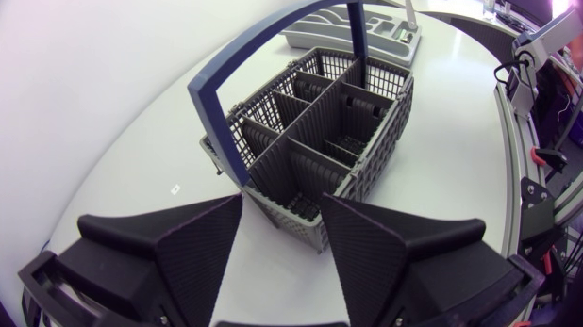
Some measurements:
the point at (216, 280) or the point at (359, 40) farther away: point at (359, 40)
nearer item, the point at (330, 11) vs the point at (222, 248): point at (222, 248)
further back: the point at (295, 30) or the point at (378, 77): point at (295, 30)
distance camera to the point at (241, 49) (inches): 5
Euclidean distance the point at (295, 30) to the point at (222, 248) (inches): 25
measured distance the point at (378, 77) to the point at (216, 280) (inches): 11
